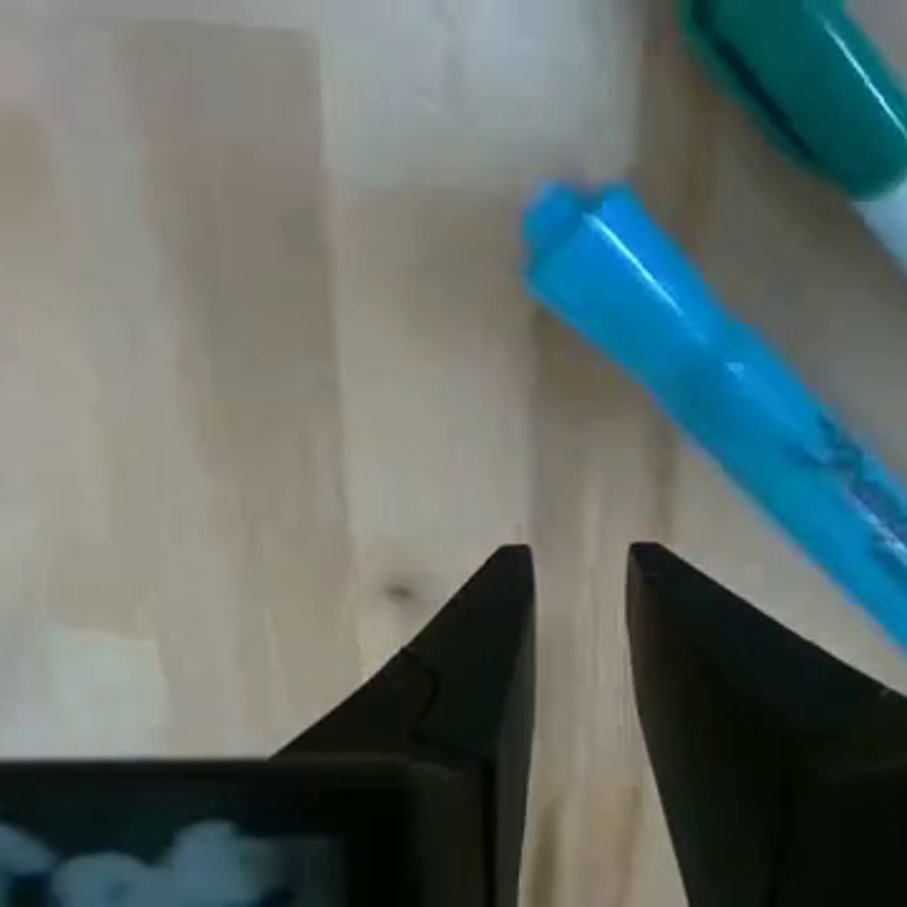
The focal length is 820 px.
[request] In this picture, how far from the camera is the green-and-white marker seen at (900, 177)? (Unit: centimeters) A rough figure will do. Just the number.
[reply] 10
[request] Is the blue marker seen at (799, 479) sitting left or right of the fingertips?
[reply] right
[request] What distance is the blue marker seen at (799, 479) from the camera at? (Unit: centimeters) A rough figure will do. Just the number.
[reply] 11
[request] am i left of the green-and-white marker seen at (900, 177)
[reply] Yes.
